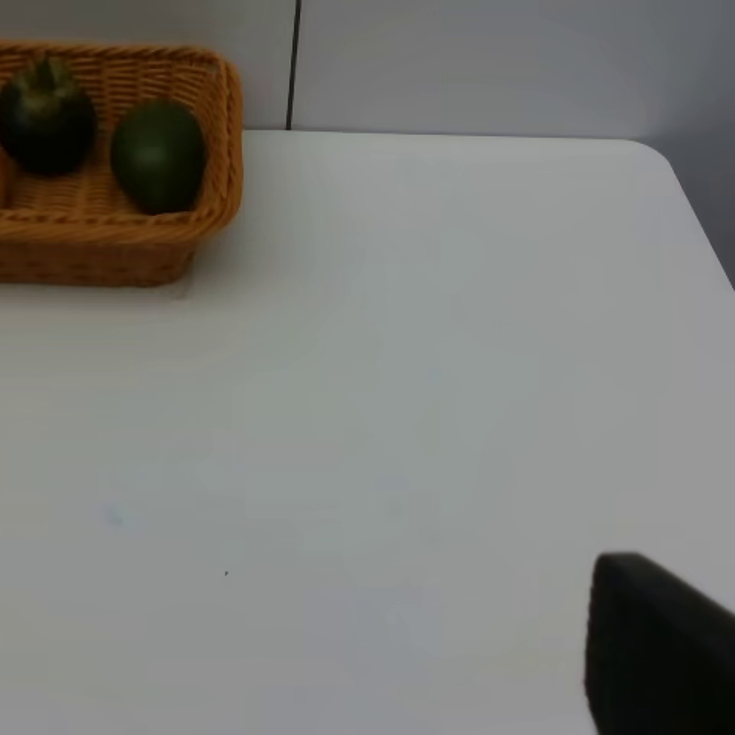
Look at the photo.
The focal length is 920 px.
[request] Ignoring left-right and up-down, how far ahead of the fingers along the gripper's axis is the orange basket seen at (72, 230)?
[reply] 37.7 cm
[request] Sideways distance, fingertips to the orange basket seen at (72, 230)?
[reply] left by 9.2 cm
